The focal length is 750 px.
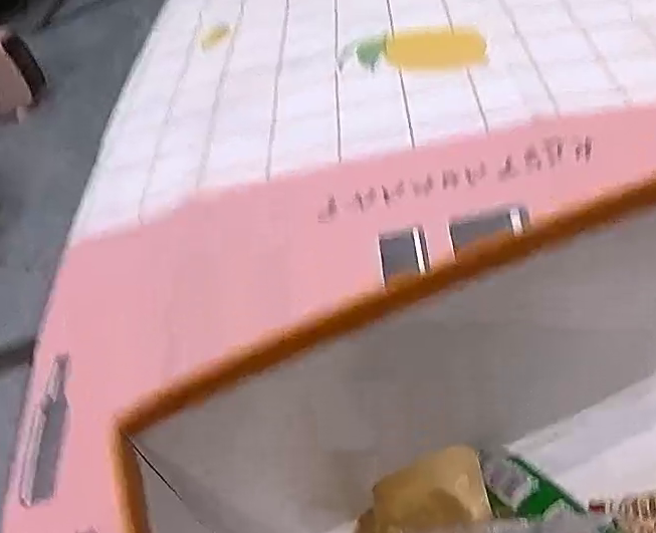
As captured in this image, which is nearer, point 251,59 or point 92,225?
point 92,225

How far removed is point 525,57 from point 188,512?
0.408 metres

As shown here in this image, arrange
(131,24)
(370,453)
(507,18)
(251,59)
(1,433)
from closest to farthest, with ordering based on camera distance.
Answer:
(370,453), (507,18), (251,59), (1,433), (131,24)

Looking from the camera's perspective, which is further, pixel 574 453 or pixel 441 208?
pixel 441 208

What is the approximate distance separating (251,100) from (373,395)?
38.3 centimetres

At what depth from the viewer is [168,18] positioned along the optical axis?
2.595 ft

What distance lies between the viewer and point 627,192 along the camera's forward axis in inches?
8.81

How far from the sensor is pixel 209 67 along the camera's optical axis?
653mm

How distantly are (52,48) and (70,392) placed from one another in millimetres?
2024

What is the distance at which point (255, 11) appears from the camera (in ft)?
2.371

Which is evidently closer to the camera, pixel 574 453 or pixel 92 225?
pixel 574 453

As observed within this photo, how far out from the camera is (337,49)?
0.602m

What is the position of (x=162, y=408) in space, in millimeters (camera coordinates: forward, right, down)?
(219, -50, 41)

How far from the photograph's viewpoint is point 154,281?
0.449m

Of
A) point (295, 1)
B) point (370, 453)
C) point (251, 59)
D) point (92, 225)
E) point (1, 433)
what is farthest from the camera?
point (1, 433)

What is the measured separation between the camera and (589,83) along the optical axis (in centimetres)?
47.5

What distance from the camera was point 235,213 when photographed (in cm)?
47.1

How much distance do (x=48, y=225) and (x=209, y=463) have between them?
122.2 cm

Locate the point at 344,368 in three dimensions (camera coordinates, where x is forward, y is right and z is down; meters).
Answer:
(0.233, 0.005, 0.032)

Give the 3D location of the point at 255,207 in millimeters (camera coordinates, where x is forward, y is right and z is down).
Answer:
(469, -46, -37)

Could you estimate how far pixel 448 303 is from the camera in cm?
23.0

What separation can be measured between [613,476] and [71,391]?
0.289 metres

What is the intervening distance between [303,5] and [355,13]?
0.072 metres
